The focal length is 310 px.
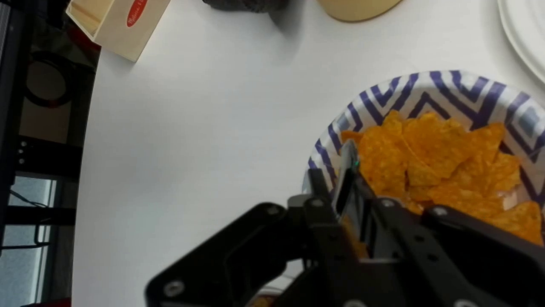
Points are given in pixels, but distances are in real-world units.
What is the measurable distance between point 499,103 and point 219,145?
0.241 meters

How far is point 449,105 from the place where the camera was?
0.195 metres

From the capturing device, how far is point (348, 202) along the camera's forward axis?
6.52 inches

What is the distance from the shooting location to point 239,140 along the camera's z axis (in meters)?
0.315

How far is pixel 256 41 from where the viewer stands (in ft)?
1.080

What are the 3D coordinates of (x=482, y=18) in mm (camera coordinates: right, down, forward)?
(144, -94, 216)

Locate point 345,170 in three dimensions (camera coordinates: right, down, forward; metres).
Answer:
(0.038, 0.008, 0.165)

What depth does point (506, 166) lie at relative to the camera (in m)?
0.177

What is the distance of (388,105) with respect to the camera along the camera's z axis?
8.31 inches

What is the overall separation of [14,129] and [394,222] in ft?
1.719

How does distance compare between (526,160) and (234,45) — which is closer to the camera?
(526,160)

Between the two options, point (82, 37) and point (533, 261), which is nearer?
point (533, 261)

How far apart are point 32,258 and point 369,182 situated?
93.26 inches

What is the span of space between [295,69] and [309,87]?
2.6 centimetres

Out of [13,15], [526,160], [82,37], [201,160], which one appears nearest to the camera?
[526,160]

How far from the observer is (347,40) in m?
0.270

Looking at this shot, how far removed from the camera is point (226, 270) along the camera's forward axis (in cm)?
9.2

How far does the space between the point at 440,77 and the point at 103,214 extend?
0.424 m

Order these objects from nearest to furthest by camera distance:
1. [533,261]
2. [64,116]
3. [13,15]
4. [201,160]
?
[533,261]
[201,160]
[13,15]
[64,116]

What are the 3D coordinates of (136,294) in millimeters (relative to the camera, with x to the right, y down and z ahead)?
(-157, 158, 354)

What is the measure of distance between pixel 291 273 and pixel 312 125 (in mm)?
125

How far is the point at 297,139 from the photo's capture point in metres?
0.278

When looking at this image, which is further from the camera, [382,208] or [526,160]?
[526,160]
